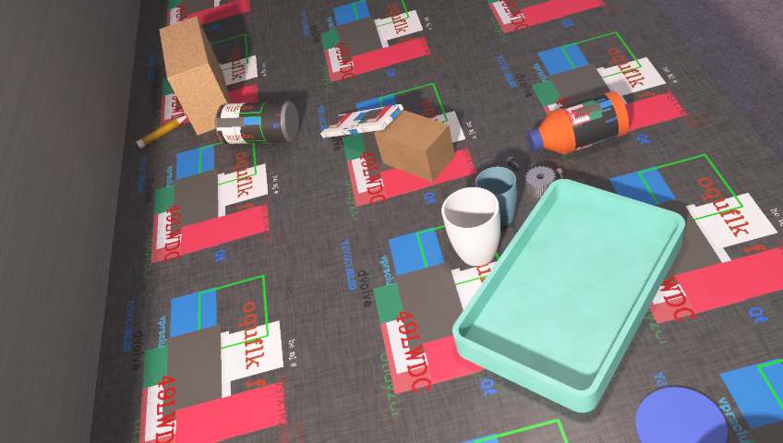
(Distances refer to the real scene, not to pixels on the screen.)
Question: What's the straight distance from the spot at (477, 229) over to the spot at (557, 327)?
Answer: 148 millimeters

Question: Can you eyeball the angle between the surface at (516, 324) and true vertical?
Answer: 90 degrees

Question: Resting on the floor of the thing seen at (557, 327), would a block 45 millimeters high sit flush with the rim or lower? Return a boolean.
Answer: False

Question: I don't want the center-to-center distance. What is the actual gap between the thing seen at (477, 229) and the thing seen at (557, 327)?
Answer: 15 millimeters

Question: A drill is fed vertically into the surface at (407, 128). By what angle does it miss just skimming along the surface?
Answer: 90 degrees

